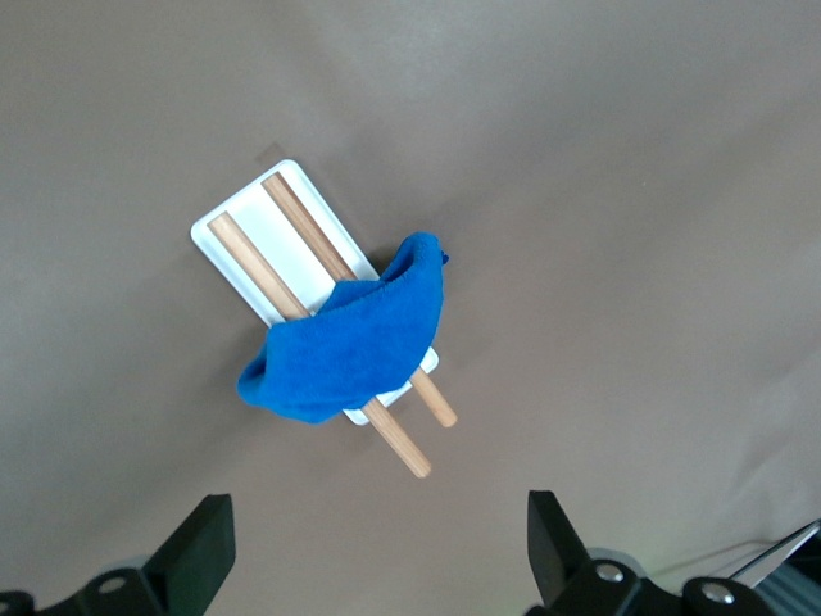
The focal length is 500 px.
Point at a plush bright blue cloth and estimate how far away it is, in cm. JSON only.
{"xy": [323, 365], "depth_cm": 30.3}
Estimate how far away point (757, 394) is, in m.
0.68
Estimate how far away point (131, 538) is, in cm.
44.9
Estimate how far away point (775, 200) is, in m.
0.60
